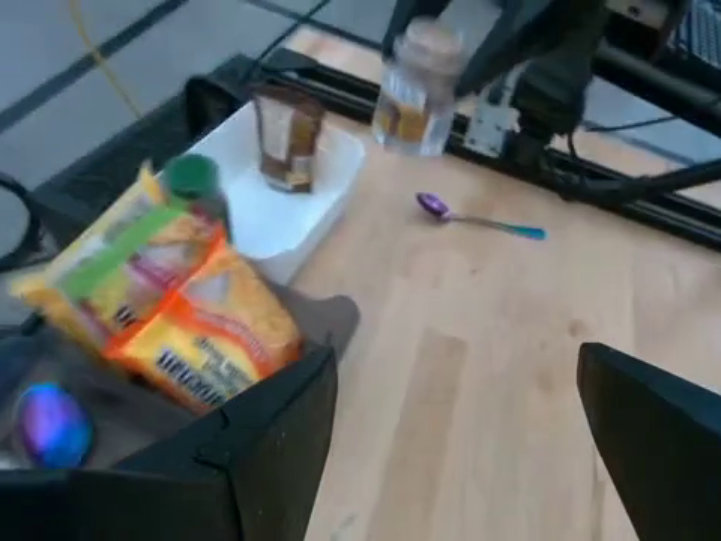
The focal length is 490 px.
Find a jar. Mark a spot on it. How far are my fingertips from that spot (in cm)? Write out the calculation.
Where the fingertips would meet: pixel (454, 360), depth ≈ 11.0 cm
Jar: pixel (413, 114), depth ≈ 23.8 cm
Ahead = object depth - fingertip depth = 23.8 - 11.0 = 12.8 cm
Right of the fingertips ≈ -0.8 cm
Down from the fingertips ≈ -9.7 cm
Total distance = √(ahead² + right² + down²) = √(12.8² + (-0.8)² + (-9.7)²) = 16.1 cm
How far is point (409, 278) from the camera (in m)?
0.53
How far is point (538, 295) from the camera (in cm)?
55.9
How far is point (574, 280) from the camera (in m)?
0.59
